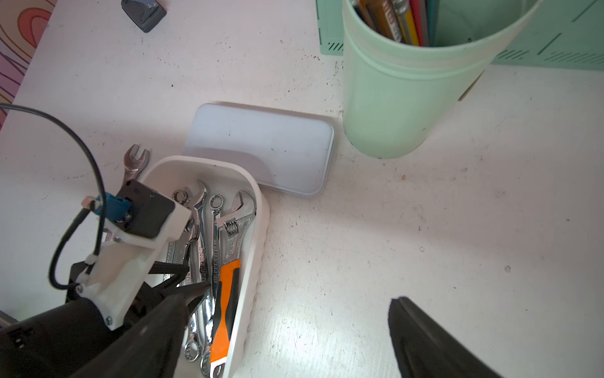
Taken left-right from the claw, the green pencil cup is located 7.3 cm to the right.
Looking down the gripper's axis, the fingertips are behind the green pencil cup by 9.3 cm.
